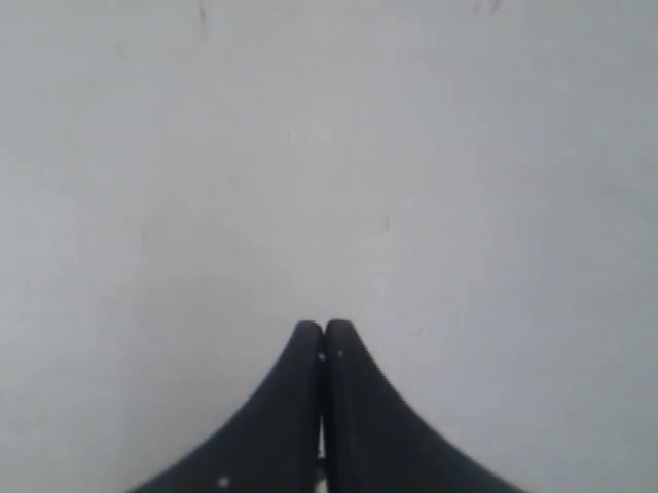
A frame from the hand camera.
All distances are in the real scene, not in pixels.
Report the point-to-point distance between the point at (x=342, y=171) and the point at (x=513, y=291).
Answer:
~13.3 centimetres
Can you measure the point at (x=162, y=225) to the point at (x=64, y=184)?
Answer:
~7.3 centimetres
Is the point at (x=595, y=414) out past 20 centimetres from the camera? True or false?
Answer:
True
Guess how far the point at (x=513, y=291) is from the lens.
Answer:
~31.9 centimetres
